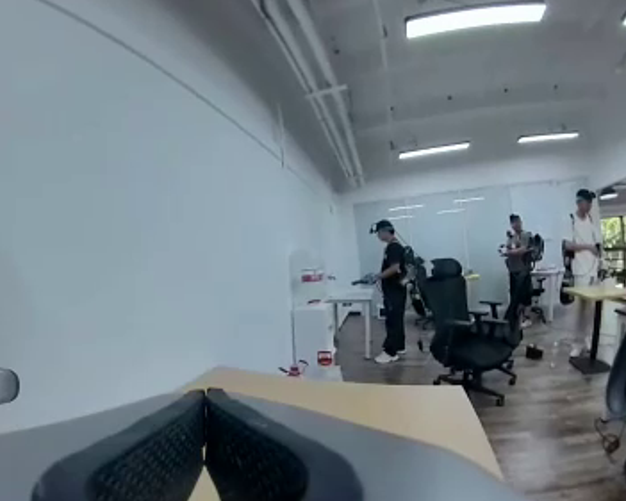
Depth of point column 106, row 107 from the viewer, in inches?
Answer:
24.8 inches
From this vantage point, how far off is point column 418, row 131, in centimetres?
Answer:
493.4 centimetres
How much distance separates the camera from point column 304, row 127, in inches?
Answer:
134.4 inches
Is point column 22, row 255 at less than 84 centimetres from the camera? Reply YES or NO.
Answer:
YES
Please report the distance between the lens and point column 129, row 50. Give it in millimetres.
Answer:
723 millimetres
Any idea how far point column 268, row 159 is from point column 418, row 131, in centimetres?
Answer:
398.6 centimetres
